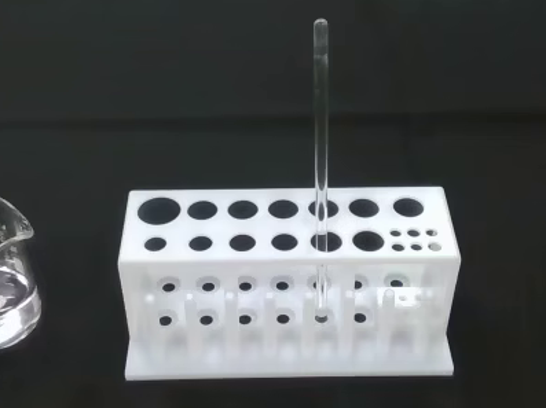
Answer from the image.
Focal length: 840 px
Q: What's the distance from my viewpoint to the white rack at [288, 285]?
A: 570 mm.
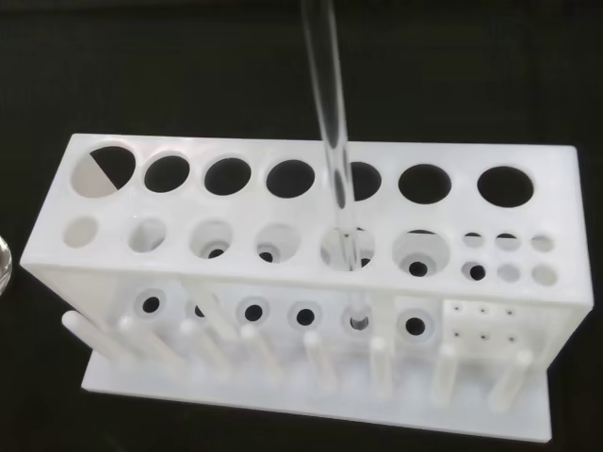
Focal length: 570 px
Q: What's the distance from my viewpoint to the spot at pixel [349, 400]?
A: 278 mm.
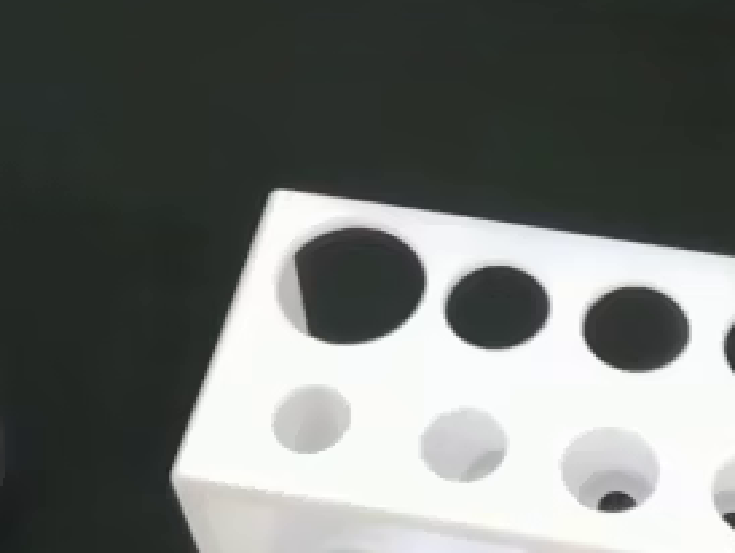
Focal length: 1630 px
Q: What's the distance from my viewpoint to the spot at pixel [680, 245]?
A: 444 mm.
